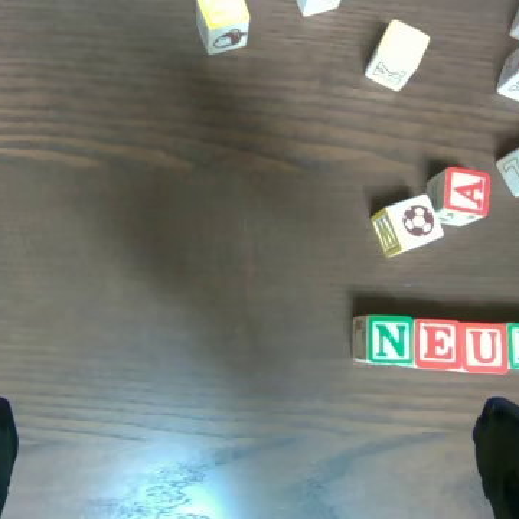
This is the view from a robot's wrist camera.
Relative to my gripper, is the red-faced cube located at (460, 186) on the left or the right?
right
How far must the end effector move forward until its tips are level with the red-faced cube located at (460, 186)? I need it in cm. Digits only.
22.5
